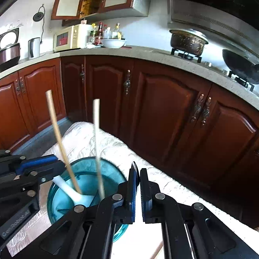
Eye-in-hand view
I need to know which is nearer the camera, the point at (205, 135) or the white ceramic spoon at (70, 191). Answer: The white ceramic spoon at (70, 191)
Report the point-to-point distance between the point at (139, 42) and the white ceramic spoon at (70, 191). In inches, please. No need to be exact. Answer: Approx. 51 inches
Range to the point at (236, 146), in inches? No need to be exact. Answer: Approx. 18 inches
